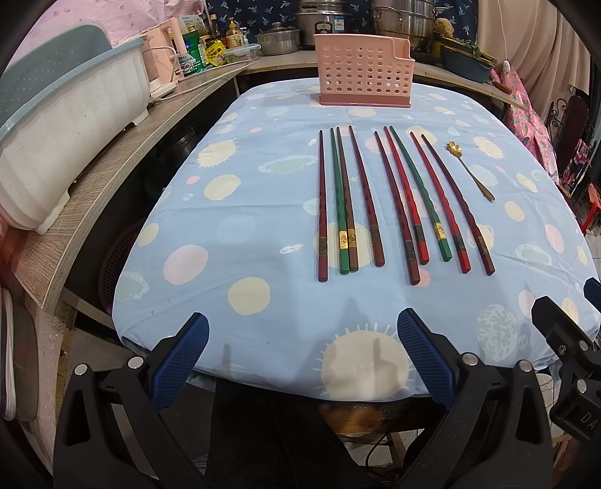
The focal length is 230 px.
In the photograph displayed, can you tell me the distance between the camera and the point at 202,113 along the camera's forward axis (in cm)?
59.7

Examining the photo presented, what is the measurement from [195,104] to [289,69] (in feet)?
1.270

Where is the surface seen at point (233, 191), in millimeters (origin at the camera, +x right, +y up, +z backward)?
(-80, 62, -259)

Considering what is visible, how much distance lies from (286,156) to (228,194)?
9.3 centimetres

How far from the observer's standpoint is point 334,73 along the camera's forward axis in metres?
0.334

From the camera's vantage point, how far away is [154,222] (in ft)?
0.808

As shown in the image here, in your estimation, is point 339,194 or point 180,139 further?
point 180,139

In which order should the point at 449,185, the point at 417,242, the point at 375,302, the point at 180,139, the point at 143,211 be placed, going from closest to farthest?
the point at 375,302, the point at 417,242, the point at 449,185, the point at 180,139, the point at 143,211

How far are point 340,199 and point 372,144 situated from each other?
0.407ft

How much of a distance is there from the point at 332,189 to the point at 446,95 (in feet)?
1.767

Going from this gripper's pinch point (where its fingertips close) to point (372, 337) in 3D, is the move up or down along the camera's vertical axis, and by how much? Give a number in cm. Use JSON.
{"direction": "down", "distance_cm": 3.3}

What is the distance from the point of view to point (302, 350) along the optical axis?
0.152 metres

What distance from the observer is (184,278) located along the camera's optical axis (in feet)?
0.641

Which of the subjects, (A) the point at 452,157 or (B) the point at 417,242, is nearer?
(B) the point at 417,242

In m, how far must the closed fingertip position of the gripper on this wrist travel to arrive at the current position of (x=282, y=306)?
0.046

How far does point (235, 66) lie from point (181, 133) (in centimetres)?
26.3

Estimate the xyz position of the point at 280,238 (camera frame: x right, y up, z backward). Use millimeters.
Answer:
(-20, 5, -211)

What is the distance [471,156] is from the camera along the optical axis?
0.866 feet

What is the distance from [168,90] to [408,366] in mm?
722

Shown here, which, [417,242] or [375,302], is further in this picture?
[417,242]

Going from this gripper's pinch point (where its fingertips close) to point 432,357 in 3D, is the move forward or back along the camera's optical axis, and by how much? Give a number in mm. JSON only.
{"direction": "back", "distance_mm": 61}

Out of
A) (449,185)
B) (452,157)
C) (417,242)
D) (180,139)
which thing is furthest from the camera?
(180,139)

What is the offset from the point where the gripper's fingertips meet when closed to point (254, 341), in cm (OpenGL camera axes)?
(-3.4, -3.7, -2.7)

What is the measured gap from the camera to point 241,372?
5.74 inches

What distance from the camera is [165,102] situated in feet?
1.308

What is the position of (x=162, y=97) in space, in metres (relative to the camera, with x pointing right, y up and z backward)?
(-0.371, 0.390, -0.444)

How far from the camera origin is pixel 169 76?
49.0cm
